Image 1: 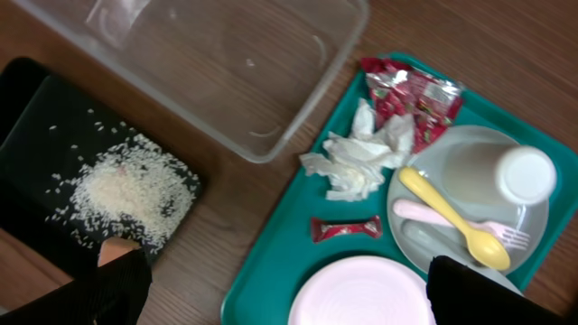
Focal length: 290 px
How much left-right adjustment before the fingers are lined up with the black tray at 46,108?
left by 31.3 centimetres
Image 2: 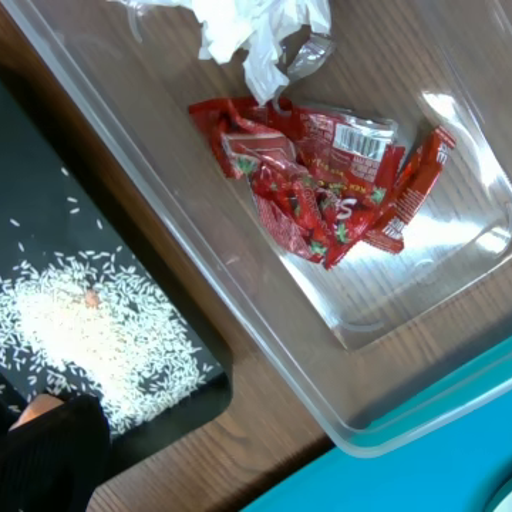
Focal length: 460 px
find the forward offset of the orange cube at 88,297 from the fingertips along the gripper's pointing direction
20.3 centimetres
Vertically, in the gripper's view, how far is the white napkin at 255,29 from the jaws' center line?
up by 7.3 centimetres
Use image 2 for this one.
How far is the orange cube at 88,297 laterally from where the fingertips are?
left by 16.5 centimetres
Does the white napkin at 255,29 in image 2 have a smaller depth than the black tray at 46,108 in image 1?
yes
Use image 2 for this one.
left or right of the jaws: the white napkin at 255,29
left
